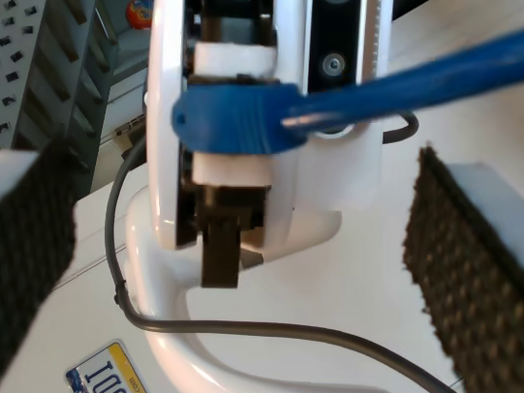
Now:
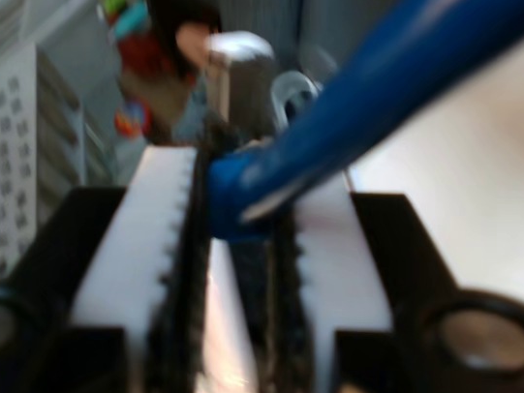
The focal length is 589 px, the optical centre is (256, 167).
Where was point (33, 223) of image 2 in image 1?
[23, 87]
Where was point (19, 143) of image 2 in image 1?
[28, 5]
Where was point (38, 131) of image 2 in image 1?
out of view
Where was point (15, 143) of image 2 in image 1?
[24, 4]
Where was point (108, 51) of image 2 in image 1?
out of view
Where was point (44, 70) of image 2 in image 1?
out of view
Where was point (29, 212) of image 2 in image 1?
[22, 75]
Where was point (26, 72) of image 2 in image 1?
out of view
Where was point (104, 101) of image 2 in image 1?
out of view
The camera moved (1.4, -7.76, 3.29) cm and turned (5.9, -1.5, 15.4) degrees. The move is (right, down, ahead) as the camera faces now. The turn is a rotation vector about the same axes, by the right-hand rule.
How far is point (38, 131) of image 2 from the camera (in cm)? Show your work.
Same point in image 1: out of view, so can't triangulate
Depth by eye ≈ 367.5 cm
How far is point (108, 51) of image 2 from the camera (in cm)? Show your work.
Same point in image 1: out of view, so can't triangulate
Depth by eye ≈ 410.5 cm
